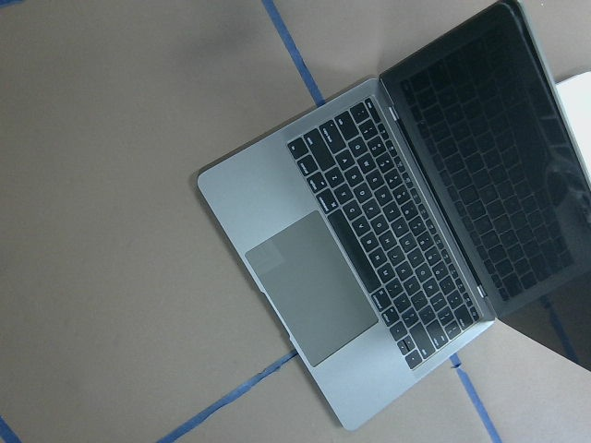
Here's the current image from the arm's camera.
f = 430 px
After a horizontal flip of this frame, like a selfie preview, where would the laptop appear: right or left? left
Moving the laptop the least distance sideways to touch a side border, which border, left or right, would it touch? right
